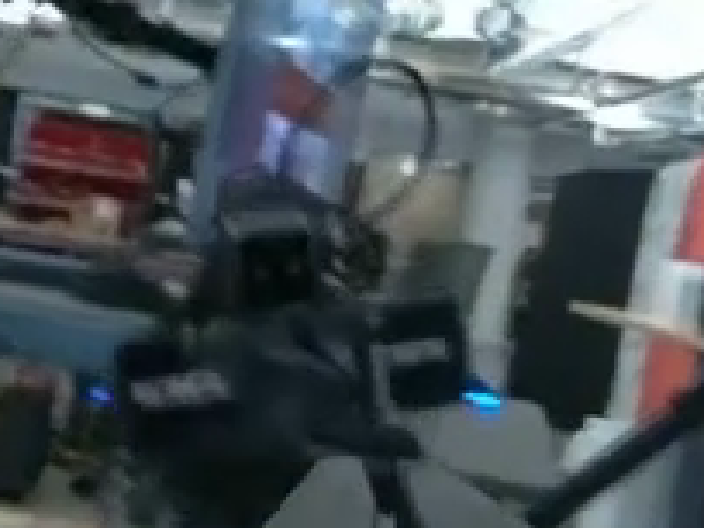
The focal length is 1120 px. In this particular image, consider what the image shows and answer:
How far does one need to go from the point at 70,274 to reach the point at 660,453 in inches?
29.99

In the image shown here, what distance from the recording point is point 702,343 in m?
2.984

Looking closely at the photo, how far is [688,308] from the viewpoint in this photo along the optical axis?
10.290 feet

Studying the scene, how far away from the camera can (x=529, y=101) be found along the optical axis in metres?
4.884

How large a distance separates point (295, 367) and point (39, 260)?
2.875 feet

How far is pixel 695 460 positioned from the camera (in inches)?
31.84

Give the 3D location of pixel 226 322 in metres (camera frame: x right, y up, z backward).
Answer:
(-0.067, -0.031, -0.582)

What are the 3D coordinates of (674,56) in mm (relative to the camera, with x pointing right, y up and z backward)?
(1350, 868, -4829)

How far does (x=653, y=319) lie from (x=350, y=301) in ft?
9.299

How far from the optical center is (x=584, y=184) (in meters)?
4.714

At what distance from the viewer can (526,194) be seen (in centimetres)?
481.1

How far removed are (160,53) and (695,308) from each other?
2.091m

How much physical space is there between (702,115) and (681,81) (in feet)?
0.577

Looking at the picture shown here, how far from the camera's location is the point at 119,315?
1.170 metres

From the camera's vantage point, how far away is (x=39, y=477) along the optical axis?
3.734 metres

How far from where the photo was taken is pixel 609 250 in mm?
4484

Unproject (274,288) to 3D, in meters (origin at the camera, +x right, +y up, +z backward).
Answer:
(-0.043, -0.013, -0.606)
